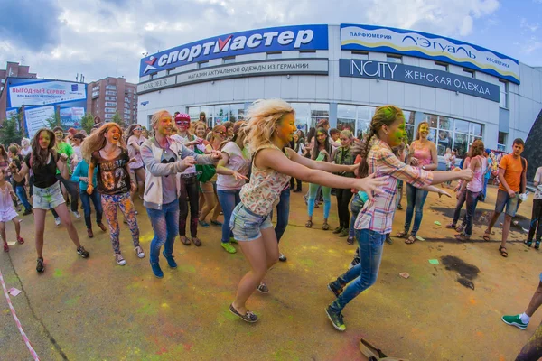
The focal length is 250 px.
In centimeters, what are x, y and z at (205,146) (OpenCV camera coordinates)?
(-100, -52, 387)

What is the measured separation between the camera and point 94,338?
2303mm

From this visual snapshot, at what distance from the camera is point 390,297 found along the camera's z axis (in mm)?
2984

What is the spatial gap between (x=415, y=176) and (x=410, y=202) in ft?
9.66

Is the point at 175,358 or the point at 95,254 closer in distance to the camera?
the point at 175,358

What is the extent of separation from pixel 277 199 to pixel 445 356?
2.02 m

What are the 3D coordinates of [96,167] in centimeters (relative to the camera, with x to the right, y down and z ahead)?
(-238, -18, 345)

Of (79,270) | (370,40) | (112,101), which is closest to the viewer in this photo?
(79,270)

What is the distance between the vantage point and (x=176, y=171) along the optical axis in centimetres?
261

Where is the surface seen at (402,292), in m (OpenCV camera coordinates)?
(1.60, 1.36, 3.08)

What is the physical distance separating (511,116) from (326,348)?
80.8ft

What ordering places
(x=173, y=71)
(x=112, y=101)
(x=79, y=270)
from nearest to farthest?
(x=79, y=270) → (x=173, y=71) → (x=112, y=101)

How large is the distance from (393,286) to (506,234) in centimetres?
275

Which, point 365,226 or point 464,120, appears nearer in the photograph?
point 365,226

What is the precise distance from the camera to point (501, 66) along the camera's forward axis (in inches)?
713

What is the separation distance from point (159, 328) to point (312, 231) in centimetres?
302

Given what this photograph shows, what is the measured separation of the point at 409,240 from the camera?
14.6ft

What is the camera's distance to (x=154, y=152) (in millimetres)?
2867

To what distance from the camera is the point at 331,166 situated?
8.27 ft

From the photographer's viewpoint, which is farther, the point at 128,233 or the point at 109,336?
the point at 128,233

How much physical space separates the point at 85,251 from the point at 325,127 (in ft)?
14.9

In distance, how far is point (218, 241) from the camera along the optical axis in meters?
4.27

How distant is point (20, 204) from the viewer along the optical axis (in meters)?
6.82
